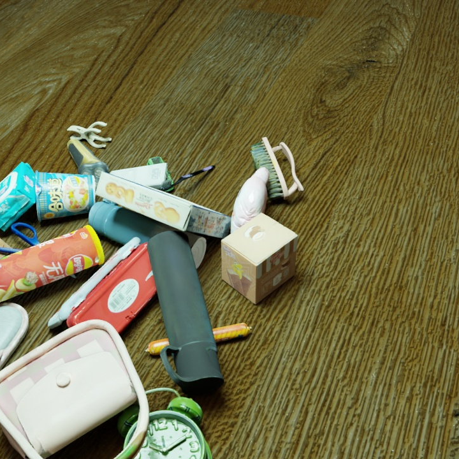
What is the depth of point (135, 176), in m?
1.129
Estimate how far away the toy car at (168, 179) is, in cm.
116.4
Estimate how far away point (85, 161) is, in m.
1.180
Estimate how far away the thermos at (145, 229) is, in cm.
102.3
